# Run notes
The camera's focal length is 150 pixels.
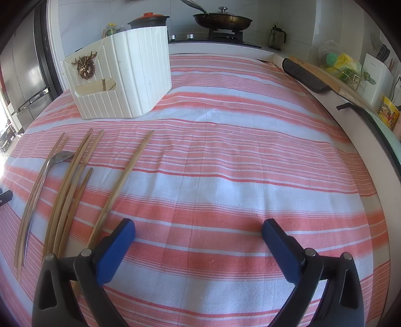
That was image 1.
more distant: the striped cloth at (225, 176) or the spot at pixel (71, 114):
the spot at pixel (71, 114)
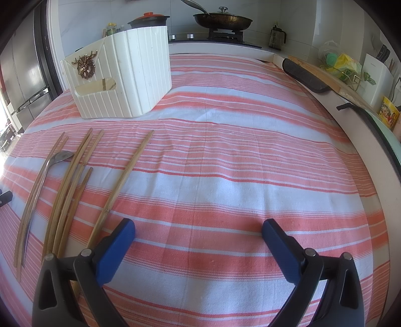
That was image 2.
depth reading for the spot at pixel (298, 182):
129 millimeters
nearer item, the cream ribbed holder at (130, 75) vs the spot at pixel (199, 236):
the spot at pixel (199, 236)
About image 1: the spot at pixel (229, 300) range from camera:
75 millimeters
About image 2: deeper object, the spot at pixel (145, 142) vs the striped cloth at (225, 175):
the spot at pixel (145, 142)
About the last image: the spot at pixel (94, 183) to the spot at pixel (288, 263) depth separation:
69 millimeters
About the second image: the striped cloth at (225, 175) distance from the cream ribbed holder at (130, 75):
161 millimeters
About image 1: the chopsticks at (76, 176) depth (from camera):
132 millimeters
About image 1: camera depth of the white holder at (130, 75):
147 millimeters
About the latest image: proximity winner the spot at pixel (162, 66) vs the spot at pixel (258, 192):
the spot at pixel (258, 192)
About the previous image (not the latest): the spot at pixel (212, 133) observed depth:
170 millimeters
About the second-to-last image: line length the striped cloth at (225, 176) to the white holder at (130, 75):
161 millimeters
